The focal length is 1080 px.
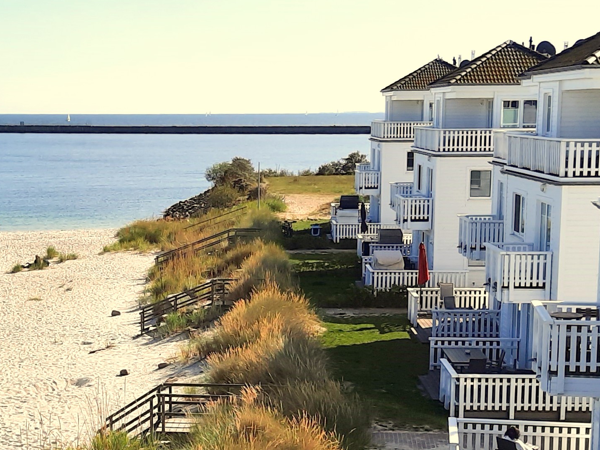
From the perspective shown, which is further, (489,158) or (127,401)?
(489,158)

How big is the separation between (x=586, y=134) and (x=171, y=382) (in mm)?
10348

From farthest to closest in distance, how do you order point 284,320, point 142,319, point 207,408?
point 142,319, point 284,320, point 207,408

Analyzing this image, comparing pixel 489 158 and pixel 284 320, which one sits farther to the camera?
pixel 489 158

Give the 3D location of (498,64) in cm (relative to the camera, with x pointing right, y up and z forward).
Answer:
(636, 516, 3667)

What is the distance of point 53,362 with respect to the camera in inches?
1085

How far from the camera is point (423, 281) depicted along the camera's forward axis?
31361mm

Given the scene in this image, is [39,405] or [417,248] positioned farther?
[417,248]

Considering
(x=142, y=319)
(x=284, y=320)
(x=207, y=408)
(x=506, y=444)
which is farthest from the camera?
(x=142, y=319)

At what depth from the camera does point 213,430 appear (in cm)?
1673

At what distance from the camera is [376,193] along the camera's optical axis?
46.7m

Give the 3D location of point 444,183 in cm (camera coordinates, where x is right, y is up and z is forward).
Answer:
(418, 118, 3278)

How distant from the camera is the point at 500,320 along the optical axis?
1010 inches

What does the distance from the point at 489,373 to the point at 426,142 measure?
15217mm

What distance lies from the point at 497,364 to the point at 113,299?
18.6 metres

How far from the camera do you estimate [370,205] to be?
5041cm

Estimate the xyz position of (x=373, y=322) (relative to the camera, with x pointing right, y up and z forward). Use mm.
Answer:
(2016, -2740, 30286)

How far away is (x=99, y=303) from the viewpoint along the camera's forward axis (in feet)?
123

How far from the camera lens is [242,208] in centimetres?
6675

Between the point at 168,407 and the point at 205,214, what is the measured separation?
50.2 m

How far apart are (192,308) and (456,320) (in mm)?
10368

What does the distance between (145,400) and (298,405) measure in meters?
3.47

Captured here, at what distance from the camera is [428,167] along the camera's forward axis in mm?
36692
